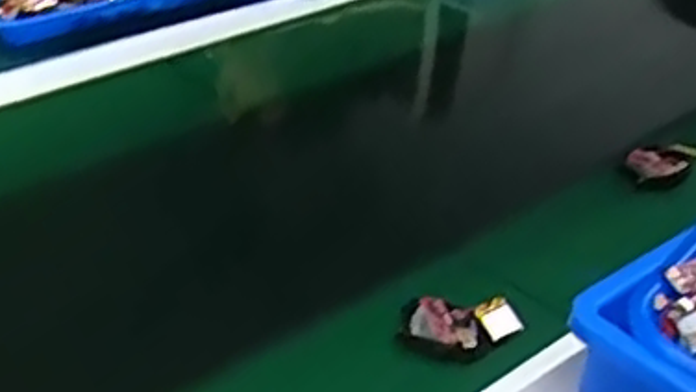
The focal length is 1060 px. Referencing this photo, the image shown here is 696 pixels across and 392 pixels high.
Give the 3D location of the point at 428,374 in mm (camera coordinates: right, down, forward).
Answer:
(43, 95, 567)

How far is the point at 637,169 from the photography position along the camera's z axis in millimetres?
763

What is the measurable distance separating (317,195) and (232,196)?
0.18 m

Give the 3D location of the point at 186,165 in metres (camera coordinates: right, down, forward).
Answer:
(-0.222, -0.042, 1.439)

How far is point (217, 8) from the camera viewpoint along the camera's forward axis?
93.2 centimetres

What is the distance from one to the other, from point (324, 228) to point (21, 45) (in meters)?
0.87

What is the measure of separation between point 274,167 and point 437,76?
1.20 m

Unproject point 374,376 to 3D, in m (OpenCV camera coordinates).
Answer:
(0.015, 0.100, 0.588)

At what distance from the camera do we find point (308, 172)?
5.320ft

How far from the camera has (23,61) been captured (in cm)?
81.3

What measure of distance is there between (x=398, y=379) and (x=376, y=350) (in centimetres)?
2.3

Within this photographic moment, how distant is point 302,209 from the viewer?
161.5 cm

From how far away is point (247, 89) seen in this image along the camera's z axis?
1.43 m

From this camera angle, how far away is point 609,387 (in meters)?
0.51

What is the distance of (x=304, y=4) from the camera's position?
965 millimetres

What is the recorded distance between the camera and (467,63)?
8.513 ft

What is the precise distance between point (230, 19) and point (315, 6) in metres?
0.09
